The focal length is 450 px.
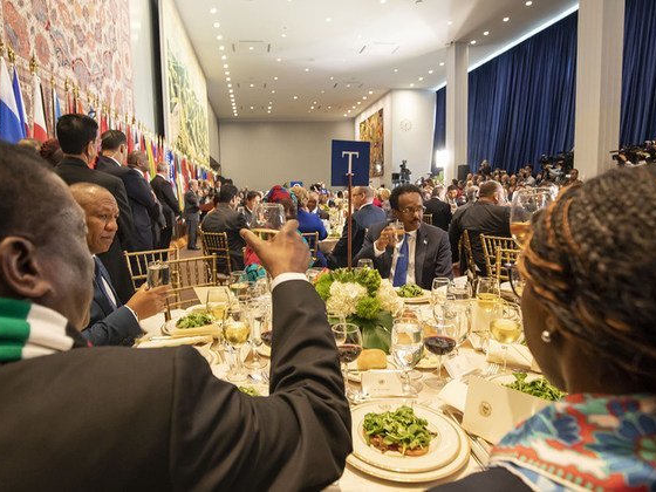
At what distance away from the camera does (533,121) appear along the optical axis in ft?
50.1

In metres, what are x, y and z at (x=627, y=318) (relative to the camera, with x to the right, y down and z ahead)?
(0.31, 0.08, 0.51)

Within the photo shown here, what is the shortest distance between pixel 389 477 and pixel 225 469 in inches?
17.8

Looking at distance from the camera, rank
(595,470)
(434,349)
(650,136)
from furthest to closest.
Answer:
(650,136) → (434,349) → (595,470)

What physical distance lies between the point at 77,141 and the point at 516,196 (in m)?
2.94

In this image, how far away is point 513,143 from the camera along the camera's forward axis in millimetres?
16241

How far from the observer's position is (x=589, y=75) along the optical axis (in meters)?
8.54

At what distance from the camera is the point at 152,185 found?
20.6 feet

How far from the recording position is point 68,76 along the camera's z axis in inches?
178

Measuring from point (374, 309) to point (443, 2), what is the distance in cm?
1085

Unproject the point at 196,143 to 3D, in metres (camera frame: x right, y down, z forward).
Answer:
(-3.93, -3.05, 13.20)

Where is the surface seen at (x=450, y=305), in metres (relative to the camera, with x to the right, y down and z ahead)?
(0.39, 0.19, 1.50)

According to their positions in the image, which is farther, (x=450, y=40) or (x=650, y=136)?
(x=450, y=40)

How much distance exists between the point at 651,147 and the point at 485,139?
9.34m

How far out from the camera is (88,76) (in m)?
5.10

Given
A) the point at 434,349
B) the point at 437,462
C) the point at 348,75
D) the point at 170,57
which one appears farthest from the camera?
the point at 348,75

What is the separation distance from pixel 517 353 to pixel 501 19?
12.9m

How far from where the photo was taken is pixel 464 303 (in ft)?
5.34

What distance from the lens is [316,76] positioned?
1681 centimetres

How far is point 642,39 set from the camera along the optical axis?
11467 millimetres

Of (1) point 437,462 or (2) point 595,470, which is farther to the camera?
(1) point 437,462

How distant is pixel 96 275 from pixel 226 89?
18120mm

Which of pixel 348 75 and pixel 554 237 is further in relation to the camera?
pixel 348 75
